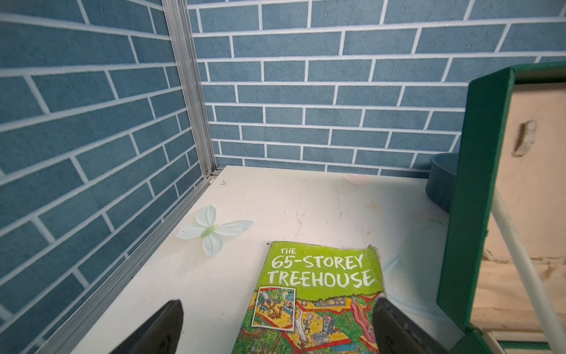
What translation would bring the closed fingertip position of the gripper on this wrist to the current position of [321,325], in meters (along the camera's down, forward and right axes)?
(0.062, 0.081, 0.040)

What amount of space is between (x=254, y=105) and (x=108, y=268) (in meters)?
0.394

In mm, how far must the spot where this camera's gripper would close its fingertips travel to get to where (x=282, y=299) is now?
114

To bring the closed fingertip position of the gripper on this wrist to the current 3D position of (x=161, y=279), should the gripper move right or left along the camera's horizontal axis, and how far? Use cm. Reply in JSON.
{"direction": "left", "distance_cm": 14.5}

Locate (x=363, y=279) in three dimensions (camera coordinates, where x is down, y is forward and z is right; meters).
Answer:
(0.088, 0.208, 0.091)

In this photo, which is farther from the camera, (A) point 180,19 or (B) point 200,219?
(A) point 180,19

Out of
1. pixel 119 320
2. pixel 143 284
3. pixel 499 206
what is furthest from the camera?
pixel 143 284

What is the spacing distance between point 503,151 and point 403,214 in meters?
0.237

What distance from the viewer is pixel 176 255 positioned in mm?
283

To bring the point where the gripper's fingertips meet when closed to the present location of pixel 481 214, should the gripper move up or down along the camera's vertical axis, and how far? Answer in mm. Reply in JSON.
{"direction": "up", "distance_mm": 35}

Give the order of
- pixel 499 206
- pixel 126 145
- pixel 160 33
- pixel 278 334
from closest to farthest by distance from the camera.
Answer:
pixel 499 206
pixel 278 334
pixel 126 145
pixel 160 33

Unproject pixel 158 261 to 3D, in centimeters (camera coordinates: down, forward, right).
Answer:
(9.3, 27.3, -16.2)

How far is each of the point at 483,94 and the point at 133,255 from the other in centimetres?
46.2

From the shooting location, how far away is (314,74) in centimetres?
40.0

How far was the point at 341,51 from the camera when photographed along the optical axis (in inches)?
14.63

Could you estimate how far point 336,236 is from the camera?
0.303 m

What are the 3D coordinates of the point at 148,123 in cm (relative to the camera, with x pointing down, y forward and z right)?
(-11.4, 36.1, -23.3)

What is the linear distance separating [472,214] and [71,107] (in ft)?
1.366

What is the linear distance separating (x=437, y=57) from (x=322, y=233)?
1.152ft

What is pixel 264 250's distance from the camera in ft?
0.936

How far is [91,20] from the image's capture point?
25.8 cm

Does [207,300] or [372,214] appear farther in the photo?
[372,214]

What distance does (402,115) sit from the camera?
39.9cm

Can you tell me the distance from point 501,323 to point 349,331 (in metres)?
0.107

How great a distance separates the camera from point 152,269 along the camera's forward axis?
262 mm

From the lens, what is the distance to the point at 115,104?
0.296 meters

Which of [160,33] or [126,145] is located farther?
[160,33]
